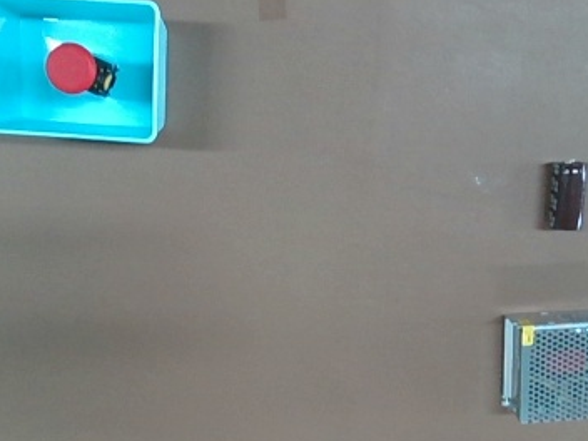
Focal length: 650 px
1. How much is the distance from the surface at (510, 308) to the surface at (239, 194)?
roughly 11.1 in
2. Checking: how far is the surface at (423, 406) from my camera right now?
roughly 25.1 in
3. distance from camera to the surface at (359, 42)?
roughly 22.9 in
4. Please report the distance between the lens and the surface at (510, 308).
roughly 24.5 in
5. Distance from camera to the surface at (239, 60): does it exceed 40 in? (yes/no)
no
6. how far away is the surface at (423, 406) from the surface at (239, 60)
roughly 14.8 in
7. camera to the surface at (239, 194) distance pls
roughly 23.7 in
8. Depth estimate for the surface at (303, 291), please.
roughly 24.3 in
